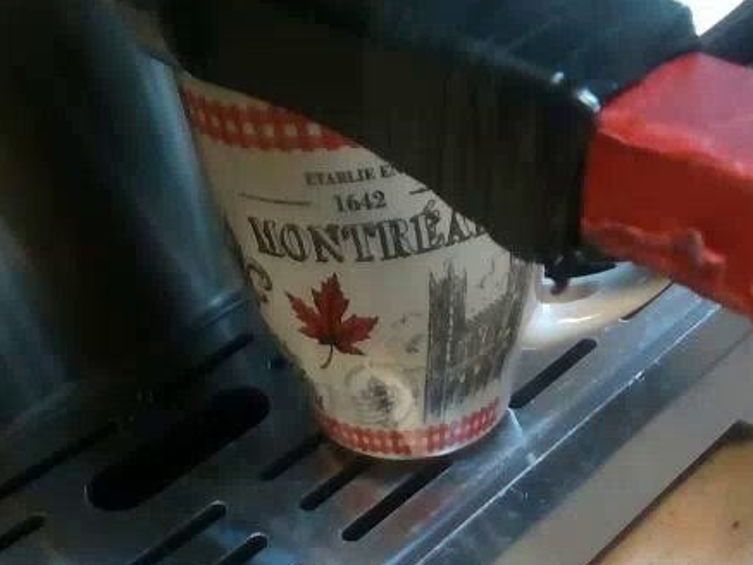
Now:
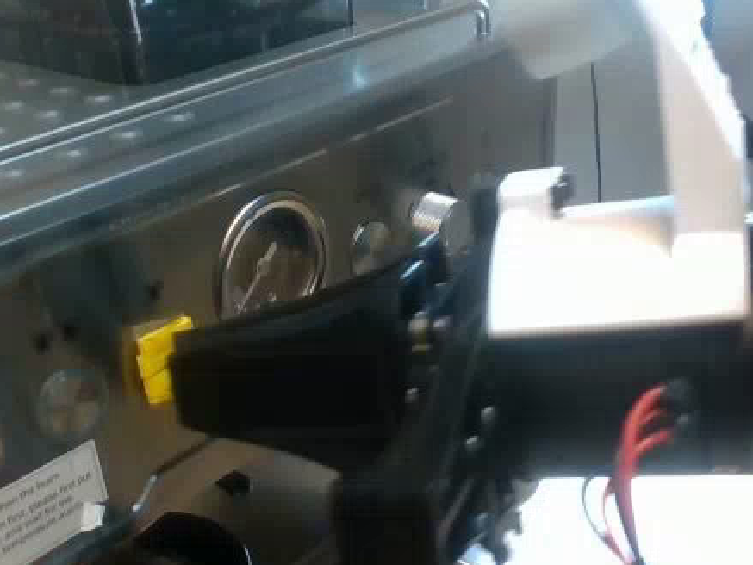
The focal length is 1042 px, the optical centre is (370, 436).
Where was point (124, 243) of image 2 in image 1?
out of view
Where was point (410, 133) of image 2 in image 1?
out of view
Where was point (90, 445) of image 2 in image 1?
out of view
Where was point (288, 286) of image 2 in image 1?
out of view
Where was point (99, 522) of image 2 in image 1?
out of view
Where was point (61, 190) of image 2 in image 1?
out of view
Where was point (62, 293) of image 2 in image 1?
out of view
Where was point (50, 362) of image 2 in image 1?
out of view
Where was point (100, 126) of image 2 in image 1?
out of view
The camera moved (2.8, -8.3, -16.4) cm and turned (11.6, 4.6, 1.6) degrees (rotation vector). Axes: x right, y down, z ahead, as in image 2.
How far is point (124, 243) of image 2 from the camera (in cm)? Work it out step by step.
Match in image 1: out of view, so can't triangulate
Depth ≈ 25.3 cm
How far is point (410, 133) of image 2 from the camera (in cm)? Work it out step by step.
Match in image 1: out of view, so can't triangulate
Depth ≈ 32.3 cm
